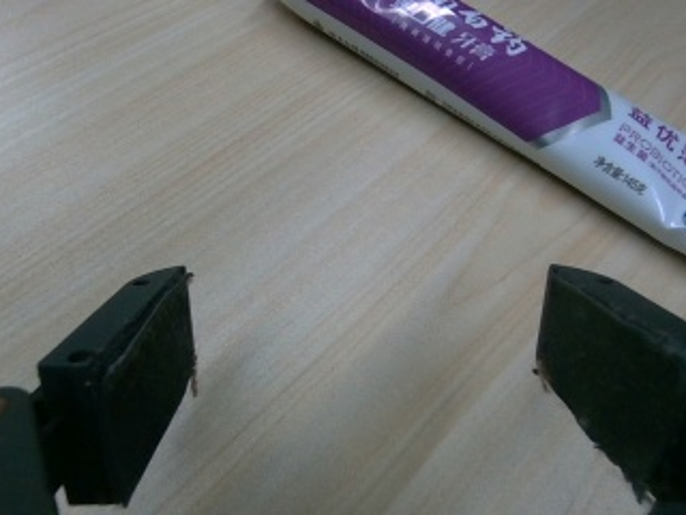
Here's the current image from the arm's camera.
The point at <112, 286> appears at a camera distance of 124 millimeters.
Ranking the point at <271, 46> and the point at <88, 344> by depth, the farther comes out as the point at <271, 46>.
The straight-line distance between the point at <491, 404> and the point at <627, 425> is 52 millimeters.
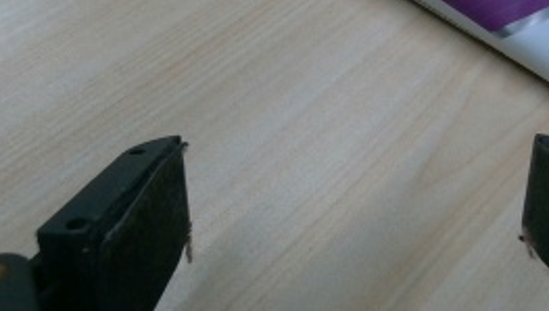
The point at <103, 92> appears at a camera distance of 147 millimeters.
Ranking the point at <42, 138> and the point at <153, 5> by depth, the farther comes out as the point at <153, 5>.
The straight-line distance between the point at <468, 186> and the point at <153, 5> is 124 millimeters.
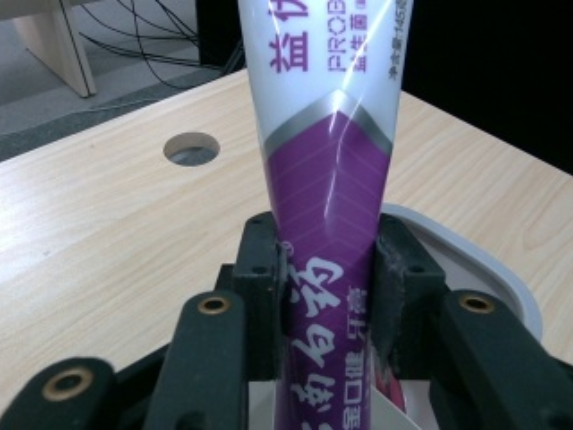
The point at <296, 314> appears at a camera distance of 82 millimeters.
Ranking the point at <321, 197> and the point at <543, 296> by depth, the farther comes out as the point at <543, 296>.
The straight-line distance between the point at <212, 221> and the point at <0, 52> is 1937 millimeters.
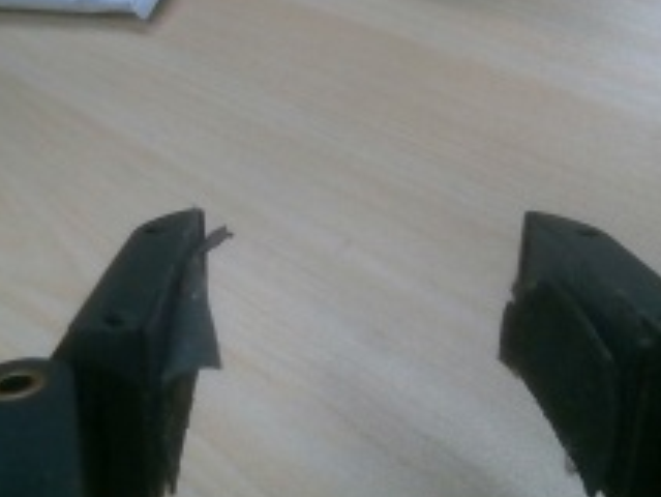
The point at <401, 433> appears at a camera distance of 148 millimeters.
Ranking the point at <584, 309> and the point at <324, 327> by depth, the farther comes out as the point at <324, 327>.
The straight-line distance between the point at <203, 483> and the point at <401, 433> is 44 millimeters.
